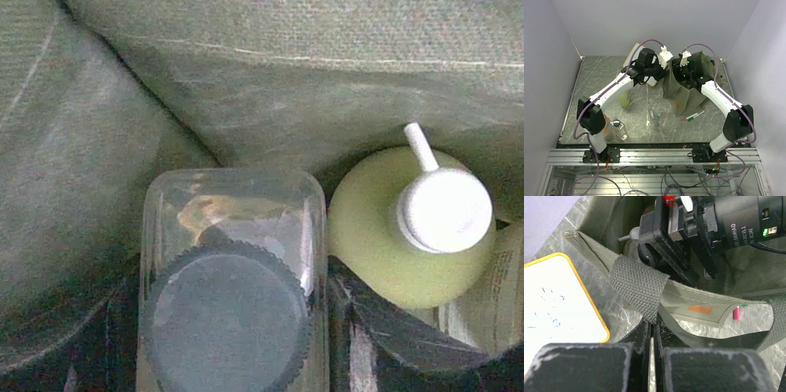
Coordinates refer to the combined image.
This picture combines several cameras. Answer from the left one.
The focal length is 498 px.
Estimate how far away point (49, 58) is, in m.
0.079
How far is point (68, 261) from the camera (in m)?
0.109
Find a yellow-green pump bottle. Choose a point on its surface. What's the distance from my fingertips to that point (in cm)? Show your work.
Where the fingertips would meet: pixel (249, 260), depth ≈ 14.9 cm
Yellow-green pump bottle: pixel (408, 227), depth ≈ 17.9 cm
Ahead = object depth - fingertip depth = 17.9 - 14.9 = 3.0 cm
Right of the fingertips ≈ 5.7 cm
Down from the fingertips ≈ -0.8 cm
Distance = √(ahead² + right² + down²) = √(3.0² + 5.7² + (-0.8)²) = 6.5 cm
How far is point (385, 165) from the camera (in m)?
0.219
